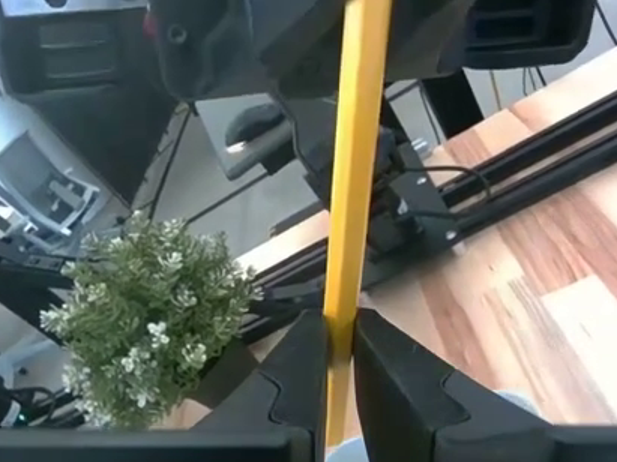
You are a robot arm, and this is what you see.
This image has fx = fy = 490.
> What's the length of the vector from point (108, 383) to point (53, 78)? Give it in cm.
29.9cm
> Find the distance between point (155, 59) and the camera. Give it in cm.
14.9cm
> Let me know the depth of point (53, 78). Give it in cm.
14.4cm
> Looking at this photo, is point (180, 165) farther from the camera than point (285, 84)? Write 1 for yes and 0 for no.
1
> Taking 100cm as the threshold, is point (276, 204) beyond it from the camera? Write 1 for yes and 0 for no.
1
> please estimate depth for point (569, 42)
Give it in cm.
15.9cm
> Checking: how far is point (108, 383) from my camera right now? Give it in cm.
37.7cm
